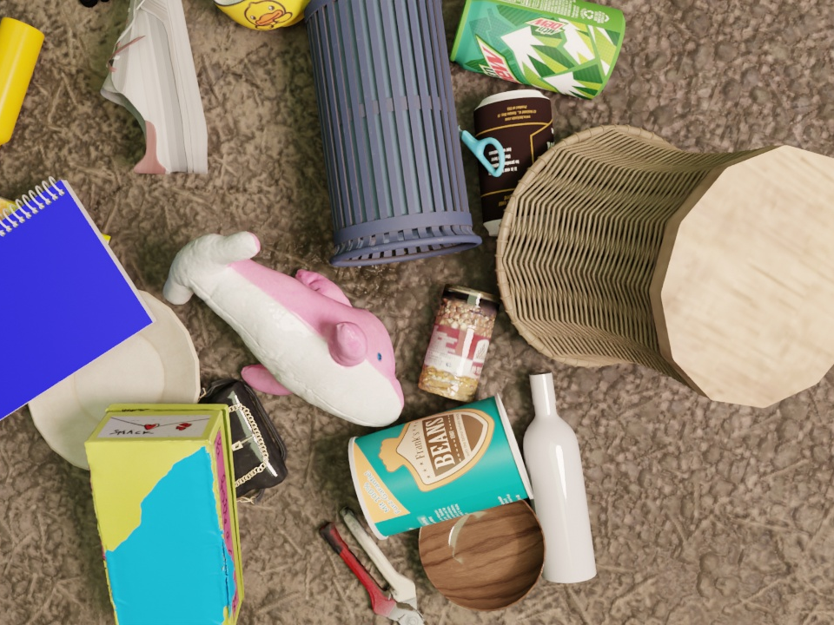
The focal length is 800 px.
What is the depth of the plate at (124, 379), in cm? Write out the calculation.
Endpoints: (185, 327), (58, 454)
Actual size ≈ 18.2 cm
Apparent size = √((185 − 58)² + (454 − 327)²) = 180 px
Distance from the camera = focal length × actual size ÷ apparent size = 800 × 18.2 ÷ 180 = 80.9 cm
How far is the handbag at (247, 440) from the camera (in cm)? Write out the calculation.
Endpoints: (216, 380), (261, 497)
Actual size ≈ 12.5 cm
Apparent size = √((261 − 216)² + (497 − 380)²) = 125 px
Distance from the camera = focal length × actual size ÷ apparent size = 800 × 12.5 ÷ 125 = 80.0 cm
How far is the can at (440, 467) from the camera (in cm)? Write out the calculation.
Endpoints: (356, 494), (519, 446)
Actual size ≈ 15.8 cm
Apparent size = √((519 − 356)² + (494 − 446)²) = 170 px
Distance from the camera = focal length × actual size ÷ apparent size = 800 × 15.8 ÷ 170 = 74.4 cm
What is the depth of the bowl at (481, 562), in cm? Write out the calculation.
Endpoints: (424, 572), (543, 539)
Actual size ≈ 12.0 cm
Apparent size = √((543 − 424)² + (572 − 539)²) = 123 px
Distance from the camera = focal length × actual size ÷ apparent size = 800 × 12.0 ÷ 123 = 78.0 cm
